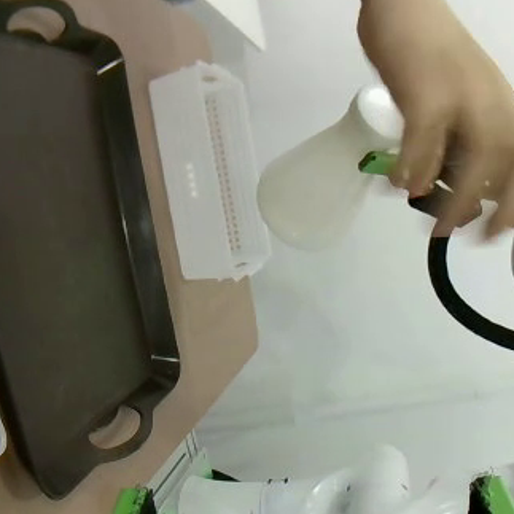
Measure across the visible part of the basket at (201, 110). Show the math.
Real size ~ 27.7 cm
Edges: (192, 65), (227, 277)
Size in the image = sqrt((227 - 192)**2 + (277 - 65)**2) = 215 px
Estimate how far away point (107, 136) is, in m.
0.57
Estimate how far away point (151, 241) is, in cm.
61.3
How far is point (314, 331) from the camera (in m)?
1.76
